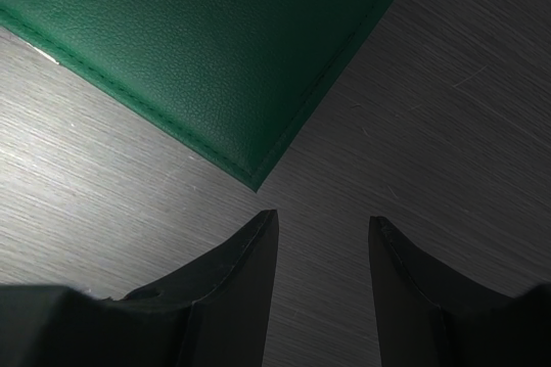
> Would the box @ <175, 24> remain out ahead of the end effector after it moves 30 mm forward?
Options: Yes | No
Yes
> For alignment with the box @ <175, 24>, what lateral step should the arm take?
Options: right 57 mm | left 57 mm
left 57 mm
